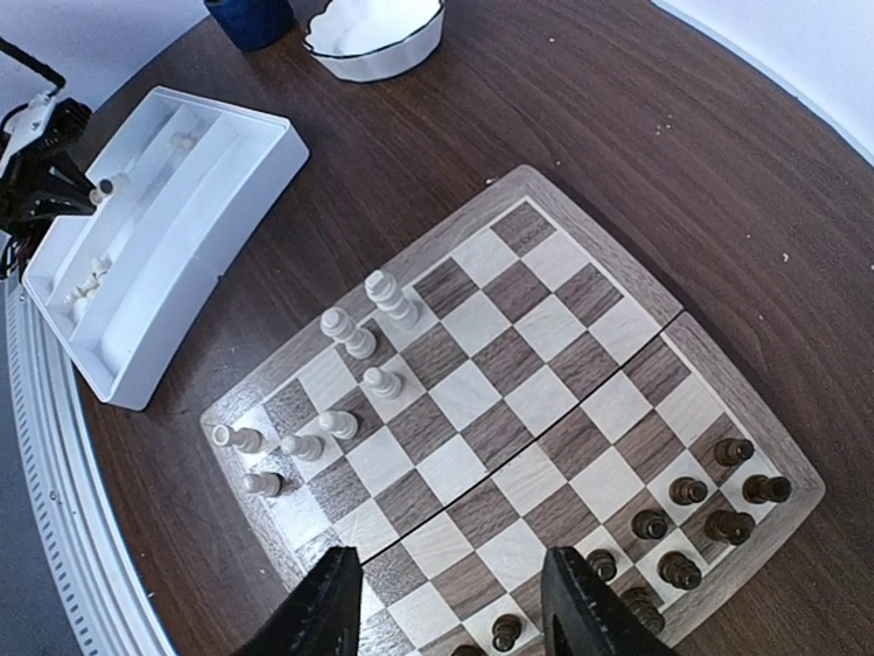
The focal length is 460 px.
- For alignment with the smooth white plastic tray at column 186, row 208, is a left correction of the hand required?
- Yes
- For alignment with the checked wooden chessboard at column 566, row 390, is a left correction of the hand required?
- No
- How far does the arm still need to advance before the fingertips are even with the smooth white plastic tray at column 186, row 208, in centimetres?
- Roughly 34 cm ahead of the tips.
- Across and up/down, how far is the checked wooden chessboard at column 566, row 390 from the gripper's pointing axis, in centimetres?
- The gripper should go 6 cm to the right and 4 cm down.
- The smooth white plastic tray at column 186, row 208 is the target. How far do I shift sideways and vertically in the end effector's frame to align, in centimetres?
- The sideways and vertical offset from the gripper's axis to the smooth white plastic tray at column 186, row 208 is 25 cm to the left and 3 cm up.
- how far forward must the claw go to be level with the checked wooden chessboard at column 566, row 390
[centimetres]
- Approx. 15 cm.
